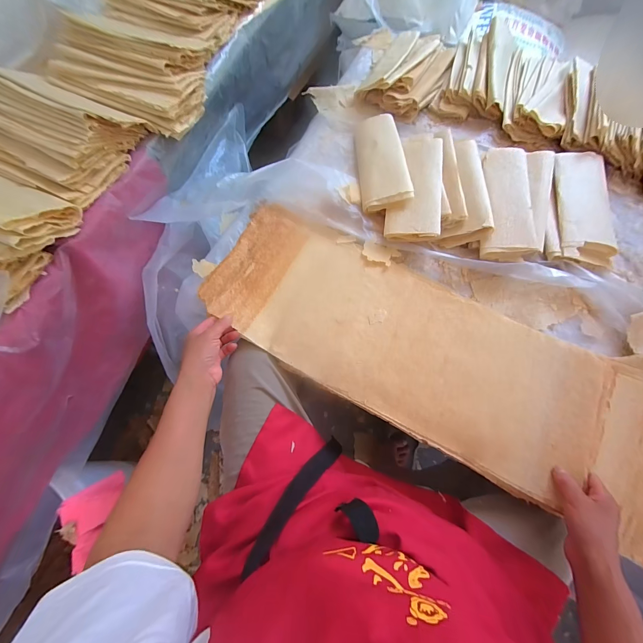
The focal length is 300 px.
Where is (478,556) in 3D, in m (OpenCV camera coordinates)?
(0.211, 0.317, 0.405)

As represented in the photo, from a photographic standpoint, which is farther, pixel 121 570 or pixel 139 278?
pixel 139 278

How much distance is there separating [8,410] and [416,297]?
0.695 meters

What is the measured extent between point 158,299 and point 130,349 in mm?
129

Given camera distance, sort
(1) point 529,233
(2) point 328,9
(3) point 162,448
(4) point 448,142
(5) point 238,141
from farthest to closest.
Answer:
(2) point 328,9
(5) point 238,141
(4) point 448,142
(1) point 529,233
(3) point 162,448

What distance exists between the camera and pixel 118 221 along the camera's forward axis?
21.56 inches

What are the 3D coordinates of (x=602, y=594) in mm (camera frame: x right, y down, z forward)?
(326, 317, 350)

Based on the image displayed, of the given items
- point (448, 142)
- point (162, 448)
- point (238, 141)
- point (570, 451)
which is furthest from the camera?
point (238, 141)

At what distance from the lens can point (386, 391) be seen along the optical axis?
52.4 centimetres

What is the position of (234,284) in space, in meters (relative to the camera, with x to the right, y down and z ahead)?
(-0.171, -0.072, 0.590)

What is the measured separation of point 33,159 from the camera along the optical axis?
0.503 meters

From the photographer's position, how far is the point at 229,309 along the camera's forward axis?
1.822 ft

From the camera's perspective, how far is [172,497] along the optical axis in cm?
35.5

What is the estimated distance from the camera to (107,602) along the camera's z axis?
21.9 centimetres

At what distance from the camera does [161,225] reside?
65.1 cm

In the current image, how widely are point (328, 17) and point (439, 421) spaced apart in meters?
1.390

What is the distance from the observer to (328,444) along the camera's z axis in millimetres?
611

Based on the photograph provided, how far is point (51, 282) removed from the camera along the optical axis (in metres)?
0.479

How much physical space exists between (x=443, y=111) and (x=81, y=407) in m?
1.077

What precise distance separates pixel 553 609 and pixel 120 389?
838mm

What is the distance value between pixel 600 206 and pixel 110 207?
3.156ft

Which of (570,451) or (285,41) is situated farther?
(285,41)

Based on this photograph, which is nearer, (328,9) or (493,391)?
(493,391)
